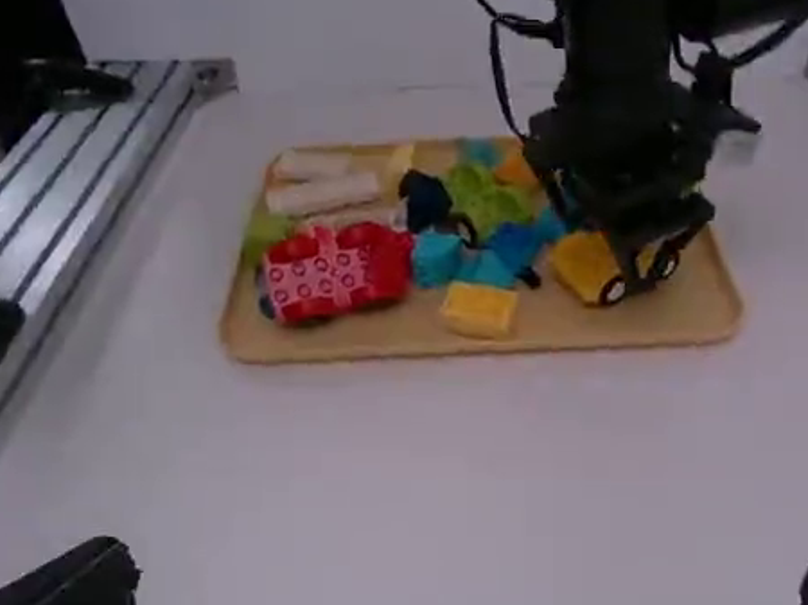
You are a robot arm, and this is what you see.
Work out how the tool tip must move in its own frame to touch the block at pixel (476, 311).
0.3 centimetres to the right, 13.9 centimetres down, 37.3 centimetres forward

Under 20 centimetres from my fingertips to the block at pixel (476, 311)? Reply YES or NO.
NO

